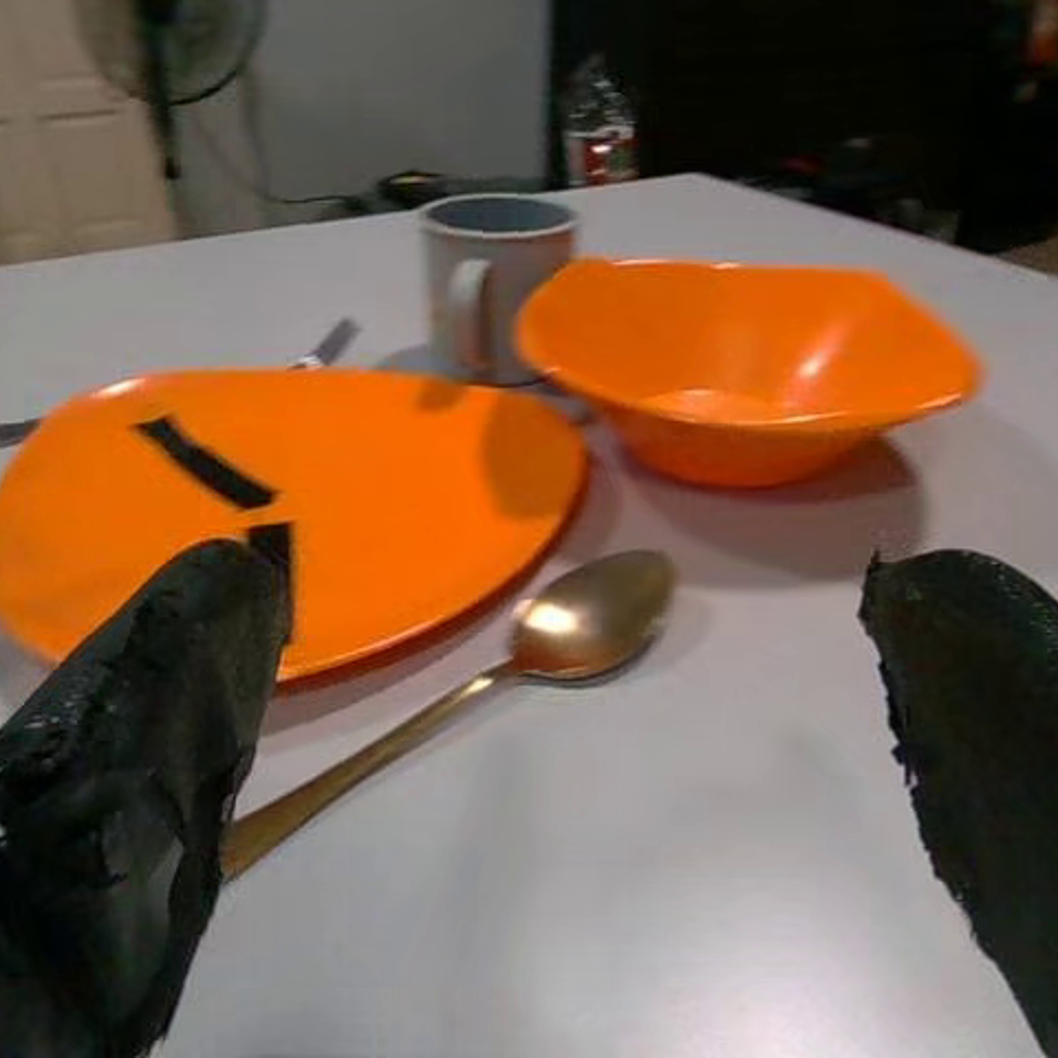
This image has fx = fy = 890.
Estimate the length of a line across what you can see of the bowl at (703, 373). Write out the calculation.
Actual size ≈ 16.5 cm
Edge pixels: (532, 365), (974, 388)
Apparent size = sqrt((974 - 532)^2 + (388 - 365)^2) = 443 px
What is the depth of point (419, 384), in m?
0.431
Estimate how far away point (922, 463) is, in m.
0.399
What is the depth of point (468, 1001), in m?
0.201
